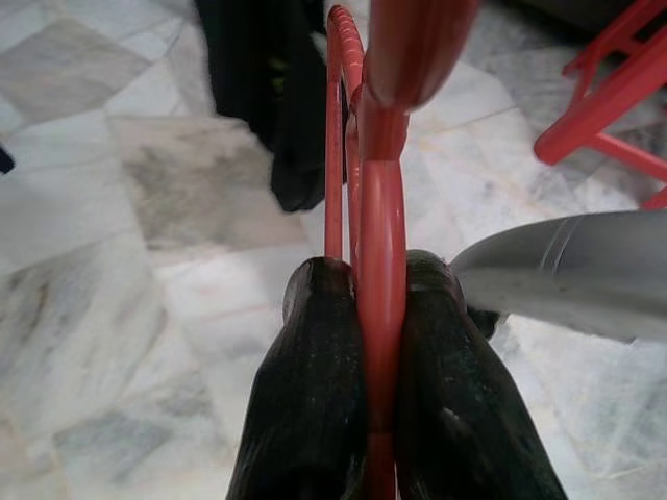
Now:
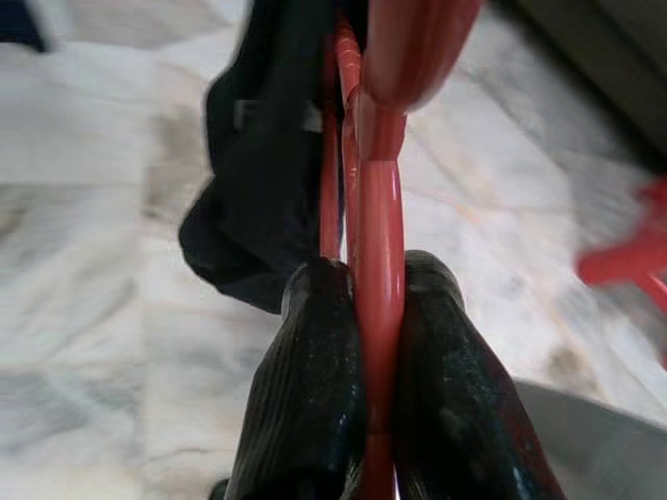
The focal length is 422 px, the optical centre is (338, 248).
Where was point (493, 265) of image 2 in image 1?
[462, 179]
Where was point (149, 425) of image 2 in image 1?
[224, 417]
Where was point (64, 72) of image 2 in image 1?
[30, 157]
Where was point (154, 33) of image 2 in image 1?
[93, 94]
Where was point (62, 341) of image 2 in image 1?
[124, 377]
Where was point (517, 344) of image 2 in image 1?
hidden
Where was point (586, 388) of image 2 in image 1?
hidden
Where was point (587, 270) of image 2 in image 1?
[545, 152]
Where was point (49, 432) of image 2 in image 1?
[145, 453]
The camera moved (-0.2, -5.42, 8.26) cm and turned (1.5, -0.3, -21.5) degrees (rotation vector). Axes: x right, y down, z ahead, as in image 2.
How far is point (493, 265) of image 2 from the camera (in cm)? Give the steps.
In image 1: (462, 179)
Lens distortion: small
Corrected for the turn = (462, 179) rotated by (-1.5, 0.3, 21.5) degrees = (479, 240)
Shift in y = 240 - 265 = -25 px
Pixels from centre = 240 - 248 = -8 px
Depth = (focal length · move down - pixels from centre · move ahead) / shift = (422 · (-5.42) - (-8) · 8.26) / (-25) = (-2287.24 - (-66.08)) / (-25) = -2221.16 / (-25) = 88.8 cm
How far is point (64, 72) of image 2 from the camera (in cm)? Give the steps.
In image 1: (30, 157)
Lens distortion: small
Corrected for the turn = (30, 157) rotated by (-1.5, 0.3, 21.5) degrees = (88, 64)
Shift in x = 88 - 64 = 24 px
Pixels from centre = 88 - 338 = -250 px
Depth = (focal length · move right - pixels from centre · move ahead) / shift = (422 · (-0.2) - (-250) · 8.26) / 24 = (-84.4 - (-2065)) / 24 = 1980.6 / 24 = 82.5 cm
